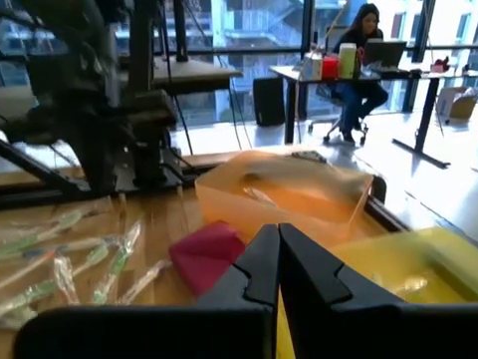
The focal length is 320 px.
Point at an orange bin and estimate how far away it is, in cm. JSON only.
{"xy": [266, 188], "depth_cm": 63.5}
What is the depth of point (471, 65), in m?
4.287
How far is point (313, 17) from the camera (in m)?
3.575
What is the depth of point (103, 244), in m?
0.469
